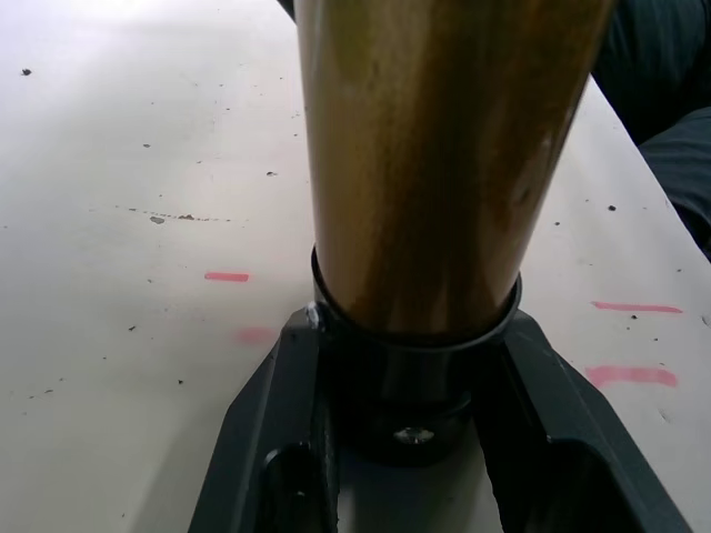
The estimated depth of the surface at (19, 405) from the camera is 9.0 cm.
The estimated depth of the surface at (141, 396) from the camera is 9.3 cm.
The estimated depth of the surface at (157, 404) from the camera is 9.2 cm.
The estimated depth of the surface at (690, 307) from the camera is 11.8 cm.
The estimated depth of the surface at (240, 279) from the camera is 11.5 cm.
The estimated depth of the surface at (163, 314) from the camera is 10.7 cm.
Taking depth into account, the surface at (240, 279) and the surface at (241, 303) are 0.8 cm apart.
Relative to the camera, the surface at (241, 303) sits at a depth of 11.0 cm.
